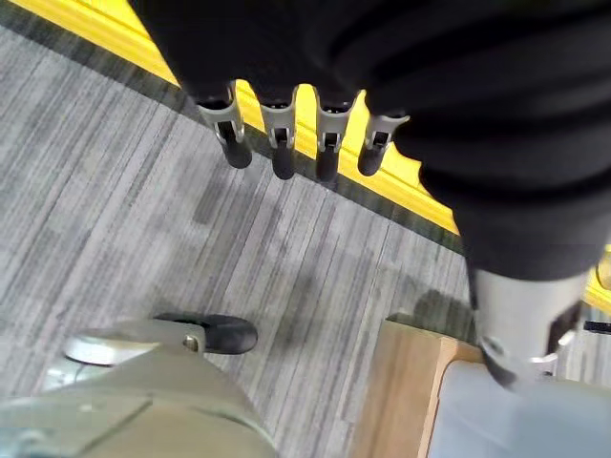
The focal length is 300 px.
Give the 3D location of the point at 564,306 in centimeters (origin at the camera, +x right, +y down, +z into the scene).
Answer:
(6.0, 1.5, 7.0)

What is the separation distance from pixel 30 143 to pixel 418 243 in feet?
2.681

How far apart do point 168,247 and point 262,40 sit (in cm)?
56.7

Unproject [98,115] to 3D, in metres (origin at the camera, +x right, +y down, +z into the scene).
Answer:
(-0.389, -0.240, 0.551)

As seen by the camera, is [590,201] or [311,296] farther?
[311,296]

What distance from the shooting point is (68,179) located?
52.7cm

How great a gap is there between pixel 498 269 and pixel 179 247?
1.910 feet

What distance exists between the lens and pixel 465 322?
78.1cm

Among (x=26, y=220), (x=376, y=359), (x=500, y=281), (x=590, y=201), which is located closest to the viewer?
(x=590, y=201)

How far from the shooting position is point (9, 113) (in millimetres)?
510

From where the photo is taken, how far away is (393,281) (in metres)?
0.721

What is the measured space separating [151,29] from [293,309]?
59.5 centimetres

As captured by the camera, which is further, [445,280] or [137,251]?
[445,280]

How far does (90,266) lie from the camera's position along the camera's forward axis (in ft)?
1.722

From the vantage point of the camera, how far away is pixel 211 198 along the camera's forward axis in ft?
1.964

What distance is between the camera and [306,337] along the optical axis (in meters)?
0.636

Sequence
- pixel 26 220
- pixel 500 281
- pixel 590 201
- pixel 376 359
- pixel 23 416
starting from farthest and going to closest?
1. pixel 376 359
2. pixel 26 220
3. pixel 23 416
4. pixel 500 281
5. pixel 590 201

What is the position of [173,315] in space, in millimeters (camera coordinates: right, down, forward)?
(-255, 130, 557)

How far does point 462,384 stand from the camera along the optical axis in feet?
1.544

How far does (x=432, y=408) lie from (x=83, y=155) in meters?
0.751

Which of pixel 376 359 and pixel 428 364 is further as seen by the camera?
pixel 376 359

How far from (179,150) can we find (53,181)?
0.703ft

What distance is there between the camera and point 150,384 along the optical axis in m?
0.208
